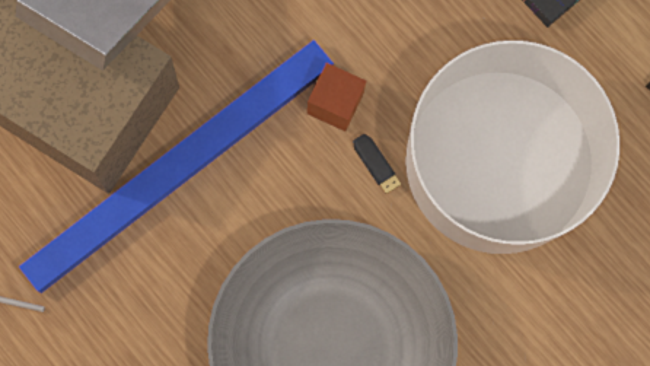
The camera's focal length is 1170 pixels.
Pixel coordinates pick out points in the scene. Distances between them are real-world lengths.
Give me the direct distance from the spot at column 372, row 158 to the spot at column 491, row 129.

approximately 10.1 cm

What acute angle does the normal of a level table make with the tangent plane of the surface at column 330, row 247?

approximately 47°

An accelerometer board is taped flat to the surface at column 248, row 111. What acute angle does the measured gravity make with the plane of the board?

approximately 90°

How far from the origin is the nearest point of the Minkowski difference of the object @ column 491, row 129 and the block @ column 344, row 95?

approximately 4.5 cm

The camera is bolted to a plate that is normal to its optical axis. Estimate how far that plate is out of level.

approximately 13°

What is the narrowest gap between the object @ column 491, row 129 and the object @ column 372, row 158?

approximately 0.7 cm

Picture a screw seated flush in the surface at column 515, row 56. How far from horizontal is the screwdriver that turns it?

approximately 3°

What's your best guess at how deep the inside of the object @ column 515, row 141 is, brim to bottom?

approximately 6.1 cm

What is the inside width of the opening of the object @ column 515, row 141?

approximately 15.3 cm

